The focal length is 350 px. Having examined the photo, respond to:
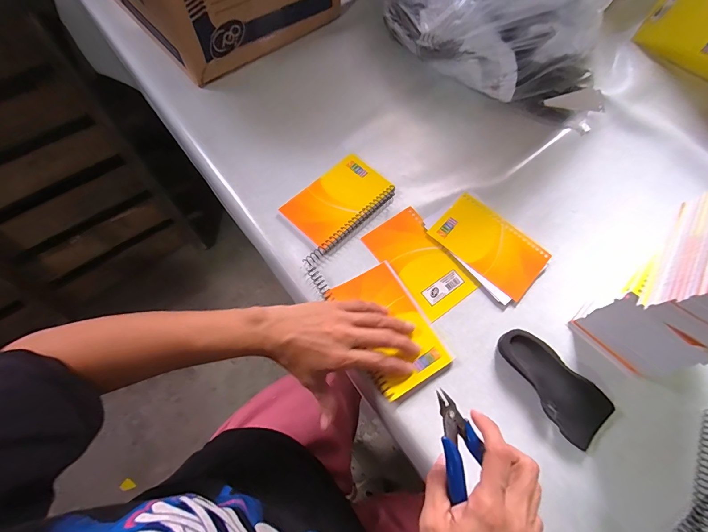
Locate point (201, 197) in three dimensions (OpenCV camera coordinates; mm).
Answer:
(-541, -242, 1226)

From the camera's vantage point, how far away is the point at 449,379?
35.2cm

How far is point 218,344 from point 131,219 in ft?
3.269

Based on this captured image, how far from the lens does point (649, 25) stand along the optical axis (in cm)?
55.9

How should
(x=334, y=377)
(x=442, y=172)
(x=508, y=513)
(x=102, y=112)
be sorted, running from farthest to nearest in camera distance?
(x=102, y=112)
(x=334, y=377)
(x=442, y=172)
(x=508, y=513)

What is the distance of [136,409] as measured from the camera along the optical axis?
40.70 inches

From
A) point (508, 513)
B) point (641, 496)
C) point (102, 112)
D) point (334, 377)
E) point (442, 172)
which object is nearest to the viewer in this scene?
point (508, 513)

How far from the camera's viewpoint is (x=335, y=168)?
17.80 inches

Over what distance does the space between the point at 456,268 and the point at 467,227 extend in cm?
5.5

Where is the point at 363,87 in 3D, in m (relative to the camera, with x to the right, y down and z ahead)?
(0.013, -0.258, 0.501)

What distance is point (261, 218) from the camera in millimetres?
424

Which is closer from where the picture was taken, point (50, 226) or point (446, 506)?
point (446, 506)

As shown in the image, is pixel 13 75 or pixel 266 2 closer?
pixel 266 2

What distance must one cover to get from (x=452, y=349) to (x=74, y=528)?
1.040 ft

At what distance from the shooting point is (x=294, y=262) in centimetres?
40.0

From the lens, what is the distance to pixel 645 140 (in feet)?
1.623

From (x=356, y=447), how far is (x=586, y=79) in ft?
3.347

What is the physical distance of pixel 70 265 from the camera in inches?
41.12

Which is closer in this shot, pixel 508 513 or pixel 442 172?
pixel 508 513

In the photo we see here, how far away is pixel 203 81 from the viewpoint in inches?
19.90

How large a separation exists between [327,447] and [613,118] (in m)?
0.622

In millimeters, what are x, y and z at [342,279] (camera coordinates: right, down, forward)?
(-13, 15, 390)

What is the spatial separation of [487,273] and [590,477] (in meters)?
0.214
